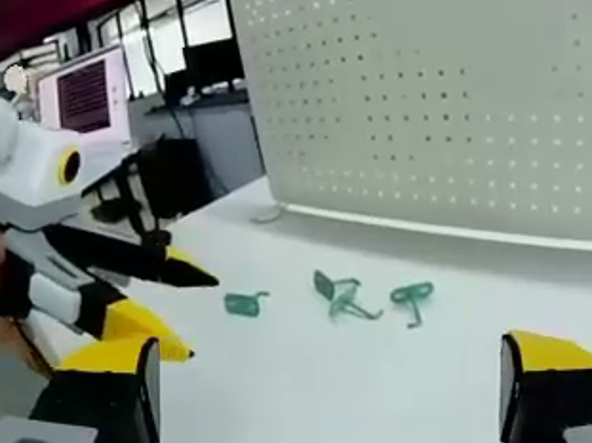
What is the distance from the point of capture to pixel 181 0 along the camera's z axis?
4752mm

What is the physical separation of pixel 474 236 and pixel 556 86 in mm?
211

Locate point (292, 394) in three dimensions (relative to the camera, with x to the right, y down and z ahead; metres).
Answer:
(-0.005, 0.146, 0.316)

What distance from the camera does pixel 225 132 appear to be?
95.88 inches

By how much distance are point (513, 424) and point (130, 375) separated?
91 mm

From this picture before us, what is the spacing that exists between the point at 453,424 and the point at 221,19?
5.101m

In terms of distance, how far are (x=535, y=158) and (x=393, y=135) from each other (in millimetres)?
178

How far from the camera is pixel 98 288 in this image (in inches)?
8.02

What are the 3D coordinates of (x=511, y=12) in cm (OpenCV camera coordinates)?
(21.2, -20.0, 31.6)

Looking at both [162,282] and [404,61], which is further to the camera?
[404,61]

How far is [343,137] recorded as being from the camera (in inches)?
20.85

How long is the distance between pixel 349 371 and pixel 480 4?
373 millimetres

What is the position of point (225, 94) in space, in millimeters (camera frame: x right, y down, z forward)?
(-502, -875, 2683)

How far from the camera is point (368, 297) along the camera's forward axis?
417mm

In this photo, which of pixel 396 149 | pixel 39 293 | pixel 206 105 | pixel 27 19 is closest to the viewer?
pixel 39 293

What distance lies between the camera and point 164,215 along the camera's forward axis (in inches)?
111.66

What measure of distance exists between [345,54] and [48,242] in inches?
15.59

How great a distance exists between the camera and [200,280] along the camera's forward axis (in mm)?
311

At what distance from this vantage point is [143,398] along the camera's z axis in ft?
0.289

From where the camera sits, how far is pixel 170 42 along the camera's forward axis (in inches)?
202.69

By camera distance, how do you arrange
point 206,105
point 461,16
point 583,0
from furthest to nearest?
point 206,105 → point 461,16 → point 583,0

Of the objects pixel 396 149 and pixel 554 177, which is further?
pixel 396 149

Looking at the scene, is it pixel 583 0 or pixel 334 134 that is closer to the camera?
pixel 583 0
